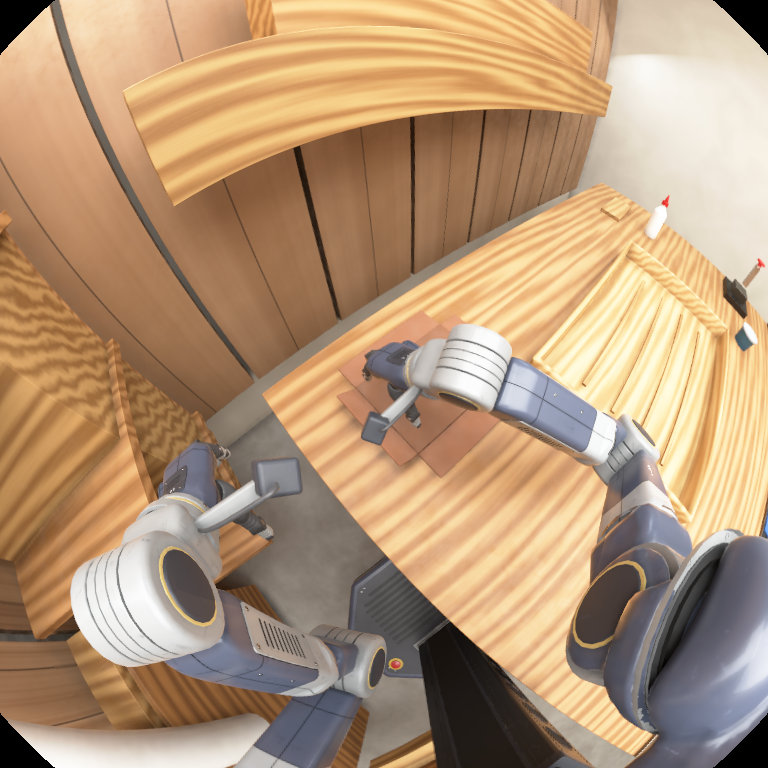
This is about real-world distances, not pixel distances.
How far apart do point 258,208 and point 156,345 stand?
1.592 ft

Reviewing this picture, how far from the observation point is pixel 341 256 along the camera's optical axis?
1.002 metres

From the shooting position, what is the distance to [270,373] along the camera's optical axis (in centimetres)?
126.2

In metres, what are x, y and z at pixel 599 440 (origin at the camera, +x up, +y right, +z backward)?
(-0.064, 0.243, -0.281)

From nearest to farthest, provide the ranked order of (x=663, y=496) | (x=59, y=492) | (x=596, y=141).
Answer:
(x=663, y=496), (x=59, y=492), (x=596, y=141)

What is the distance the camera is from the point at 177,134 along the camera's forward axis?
236 mm

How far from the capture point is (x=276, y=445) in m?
1.373

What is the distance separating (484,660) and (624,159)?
10.119 ft

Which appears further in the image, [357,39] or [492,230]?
[492,230]

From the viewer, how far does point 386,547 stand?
1.511 ft

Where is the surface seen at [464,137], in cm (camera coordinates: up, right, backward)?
(97.8, 31.9, -90.3)

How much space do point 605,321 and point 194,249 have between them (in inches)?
42.85

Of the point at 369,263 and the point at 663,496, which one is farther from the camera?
the point at 369,263

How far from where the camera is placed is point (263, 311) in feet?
3.070

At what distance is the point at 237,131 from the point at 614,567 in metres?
0.623

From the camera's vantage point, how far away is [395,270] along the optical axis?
1258 mm

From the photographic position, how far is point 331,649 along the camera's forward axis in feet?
0.717

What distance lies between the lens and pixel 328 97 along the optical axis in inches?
12.80

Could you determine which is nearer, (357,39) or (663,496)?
(663,496)

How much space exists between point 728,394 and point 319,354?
1256 mm

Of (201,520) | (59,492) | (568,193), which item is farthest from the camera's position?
(568,193)

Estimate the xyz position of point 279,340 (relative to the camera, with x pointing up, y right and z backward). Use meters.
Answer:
(0.162, -0.388, -1.080)

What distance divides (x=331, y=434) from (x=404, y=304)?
353 mm
